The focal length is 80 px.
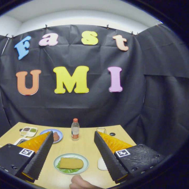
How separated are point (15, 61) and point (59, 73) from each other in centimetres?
62.0

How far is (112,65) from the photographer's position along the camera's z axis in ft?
2.797

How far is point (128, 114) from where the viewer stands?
987 mm

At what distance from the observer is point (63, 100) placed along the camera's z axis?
0.823m

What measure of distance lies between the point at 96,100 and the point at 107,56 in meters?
0.565

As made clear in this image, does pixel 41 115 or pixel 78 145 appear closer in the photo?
pixel 78 145

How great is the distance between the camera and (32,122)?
723 millimetres

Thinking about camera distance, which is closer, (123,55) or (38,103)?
(38,103)

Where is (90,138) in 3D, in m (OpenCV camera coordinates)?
(-0.012, 0.418, 0.617)

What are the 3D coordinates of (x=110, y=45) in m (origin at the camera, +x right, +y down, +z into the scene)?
(0.218, -0.643, 0.807)

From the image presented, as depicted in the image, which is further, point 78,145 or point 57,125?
point 57,125

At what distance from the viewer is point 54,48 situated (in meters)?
0.694

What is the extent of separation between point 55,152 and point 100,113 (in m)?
0.658

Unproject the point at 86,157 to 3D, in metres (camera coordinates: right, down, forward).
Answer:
(-0.021, 0.456, 0.392)

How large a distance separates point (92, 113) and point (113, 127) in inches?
11.46

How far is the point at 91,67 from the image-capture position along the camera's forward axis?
2.683ft

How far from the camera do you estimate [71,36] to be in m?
0.706

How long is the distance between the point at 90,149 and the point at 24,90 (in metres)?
0.901

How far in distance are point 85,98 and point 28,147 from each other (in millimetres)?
808

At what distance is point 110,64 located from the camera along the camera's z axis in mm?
848

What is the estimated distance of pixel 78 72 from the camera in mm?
801
